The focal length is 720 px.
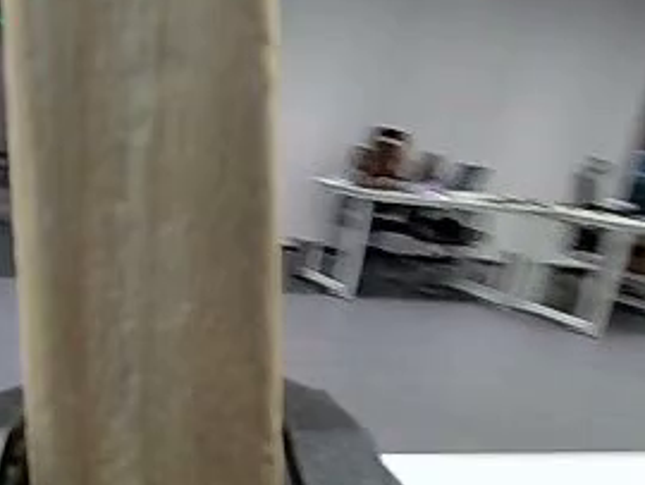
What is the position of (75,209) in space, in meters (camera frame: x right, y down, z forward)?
(-0.022, -0.003, 0.063)

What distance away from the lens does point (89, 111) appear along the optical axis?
0.06 metres

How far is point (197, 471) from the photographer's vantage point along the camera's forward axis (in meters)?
0.06

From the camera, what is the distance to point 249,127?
0.07 m

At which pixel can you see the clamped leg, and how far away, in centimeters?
[149,206], 6.4 centimeters

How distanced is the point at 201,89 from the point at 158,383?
0.03 m

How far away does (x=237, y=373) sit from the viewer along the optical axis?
2.50 inches

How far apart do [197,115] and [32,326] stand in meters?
0.02

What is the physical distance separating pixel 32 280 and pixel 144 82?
0.066ft

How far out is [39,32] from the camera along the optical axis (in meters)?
0.06

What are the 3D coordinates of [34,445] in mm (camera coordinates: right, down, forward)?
(-26, 18, 61)

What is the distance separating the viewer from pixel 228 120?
0.07 metres

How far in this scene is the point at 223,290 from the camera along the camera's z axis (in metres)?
0.06

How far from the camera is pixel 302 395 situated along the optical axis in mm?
78
